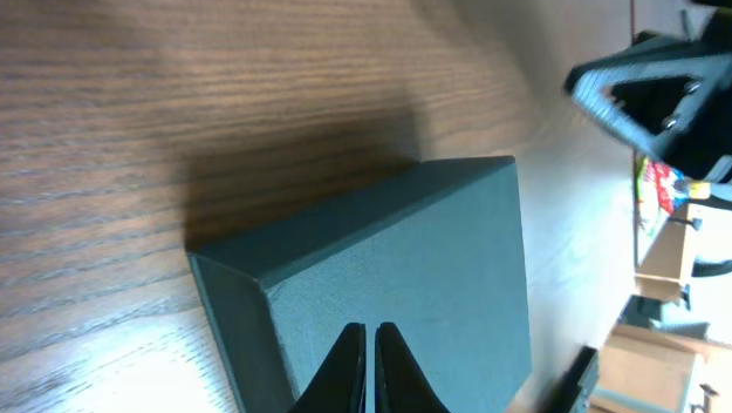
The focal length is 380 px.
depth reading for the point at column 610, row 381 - 221.0cm
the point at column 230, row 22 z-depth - 20.6cm
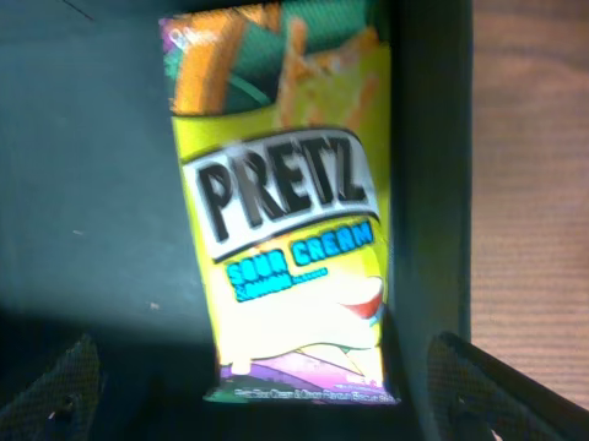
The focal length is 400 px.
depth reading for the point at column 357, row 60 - 13.2cm
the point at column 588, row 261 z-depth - 17.6cm
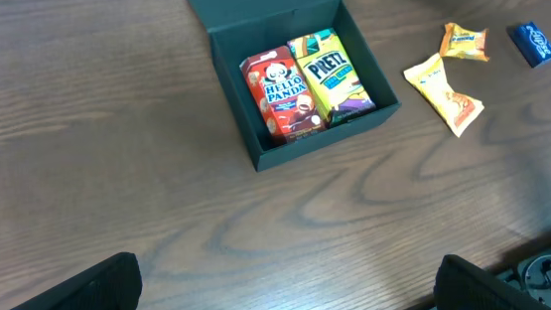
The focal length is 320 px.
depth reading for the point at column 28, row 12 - 49.4cm
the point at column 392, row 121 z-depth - 49.3cm
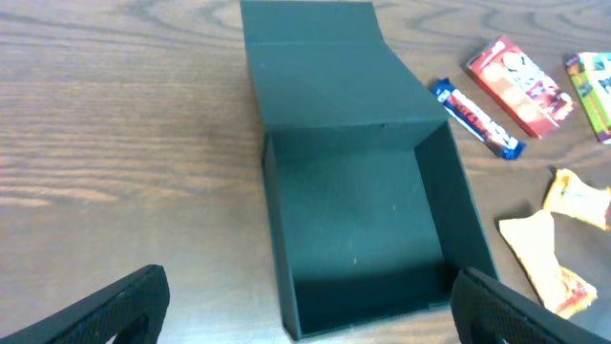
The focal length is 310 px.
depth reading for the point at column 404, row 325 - 33.2cm
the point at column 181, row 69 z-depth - 38.2cm
